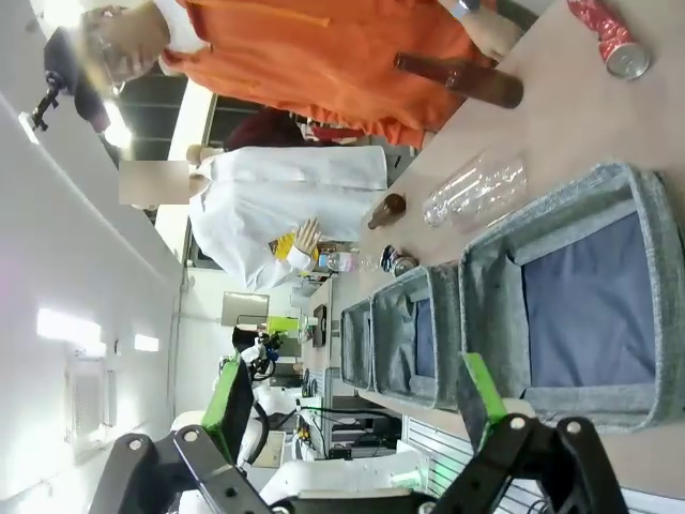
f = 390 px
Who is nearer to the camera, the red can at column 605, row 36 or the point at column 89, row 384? red can at column 605, row 36
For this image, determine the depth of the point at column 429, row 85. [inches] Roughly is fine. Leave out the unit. 27
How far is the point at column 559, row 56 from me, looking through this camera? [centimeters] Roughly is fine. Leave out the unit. 40
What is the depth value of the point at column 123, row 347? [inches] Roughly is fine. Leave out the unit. 140
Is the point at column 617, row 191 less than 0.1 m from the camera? no
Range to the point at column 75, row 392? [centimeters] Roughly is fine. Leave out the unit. 248
